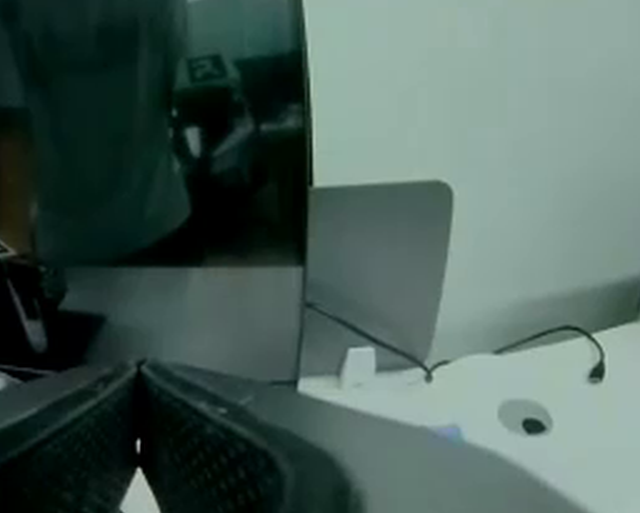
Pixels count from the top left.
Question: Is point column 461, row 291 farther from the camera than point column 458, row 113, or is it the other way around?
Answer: point column 461, row 291

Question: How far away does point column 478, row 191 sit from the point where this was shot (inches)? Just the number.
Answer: 29.7

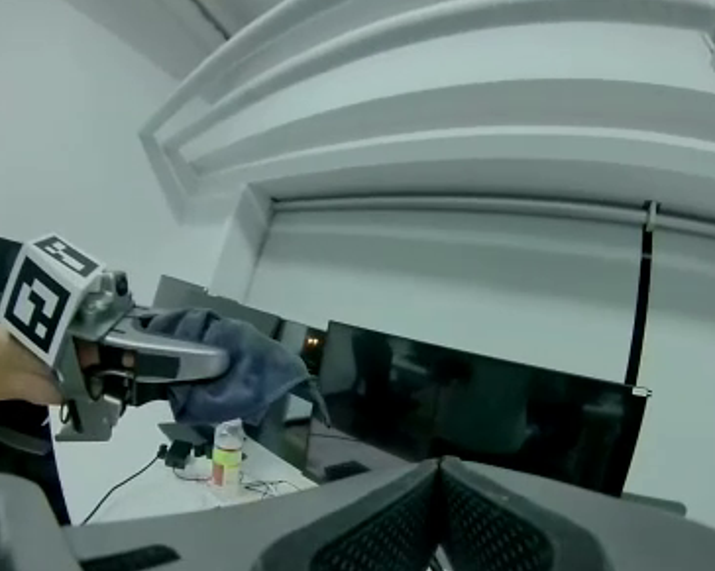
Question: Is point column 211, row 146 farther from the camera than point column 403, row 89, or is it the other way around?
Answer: point column 211, row 146

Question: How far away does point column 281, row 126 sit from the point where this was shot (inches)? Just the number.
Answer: 53.0

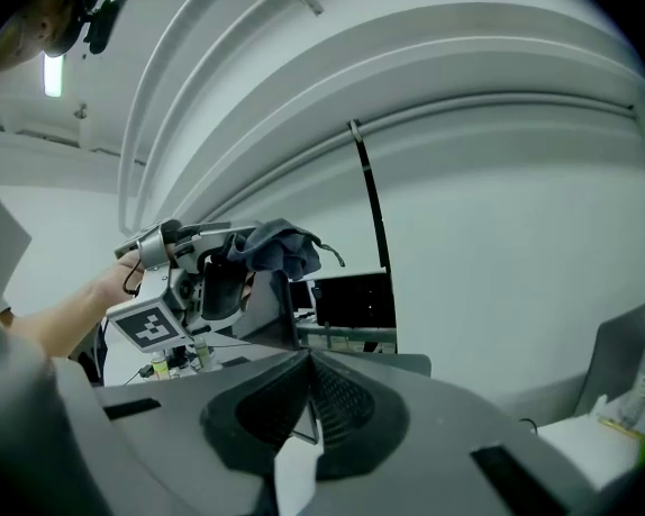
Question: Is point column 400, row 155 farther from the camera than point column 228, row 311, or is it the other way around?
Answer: point column 400, row 155

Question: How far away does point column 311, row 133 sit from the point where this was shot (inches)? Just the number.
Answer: 25.2

